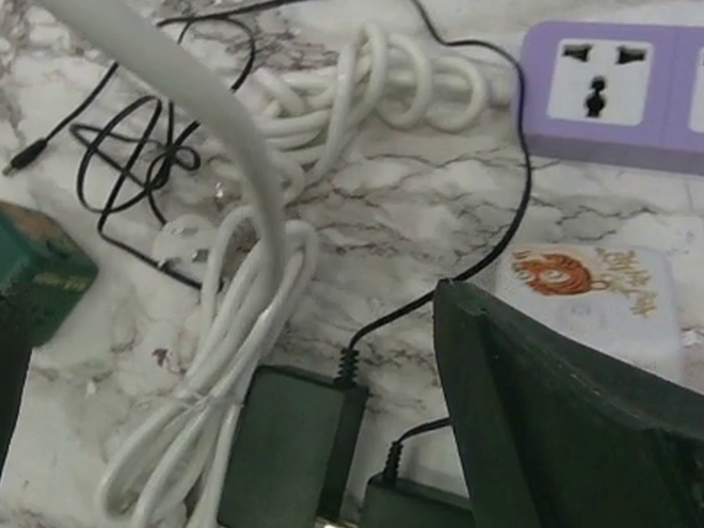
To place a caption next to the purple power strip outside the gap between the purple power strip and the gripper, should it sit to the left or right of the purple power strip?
Right.

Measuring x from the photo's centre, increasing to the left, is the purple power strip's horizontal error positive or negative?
Negative.

